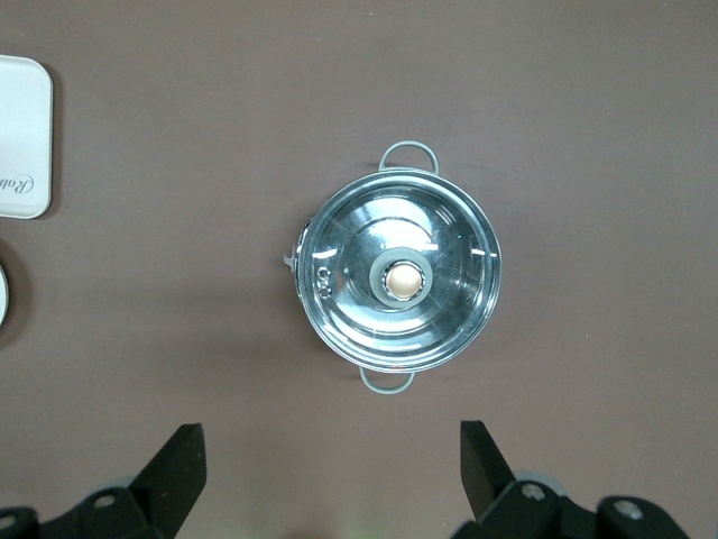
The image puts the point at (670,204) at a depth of 63.2 cm.
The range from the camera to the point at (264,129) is 61.6 cm.
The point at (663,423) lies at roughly 67.3 cm from the camera.
